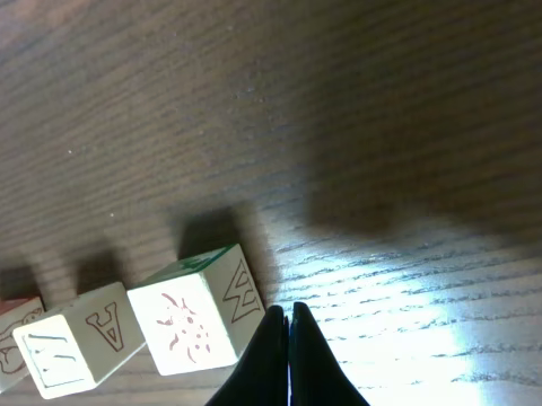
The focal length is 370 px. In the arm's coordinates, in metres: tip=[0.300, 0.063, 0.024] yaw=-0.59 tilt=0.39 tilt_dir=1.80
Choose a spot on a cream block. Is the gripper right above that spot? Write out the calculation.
Cream block: pixel (194, 310)
Spot straight below the gripper: (310, 285)
Gap right in the picture ≈ -0.028 m
Gap up in the picture ≈ -0.001 m
Picture right, in the arm's axes = (cos(yaw), sin(yaw)) = (cos(-0.59), sin(-0.59)) = (0.831, -0.556)
Picture up, in the arm's axes = (-sin(yaw), cos(yaw)) = (0.556, 0.831)
Move = gap right * picture right + gap up * picture up = -0.028 * (0.831, -0.556) + (-0.001) * (0.556, 0.831) = (-0.024, 0.015) m
Target = tip + move = (0.300, 0.063) + (-0.024, 0.015) = (0.276, 0.078) m
Distance to move = sqrt((-0.024)^2 + 0.015^2) = 0.028 m
Lined up (within 0.02 m)? 0.028 >= 0.02, so no
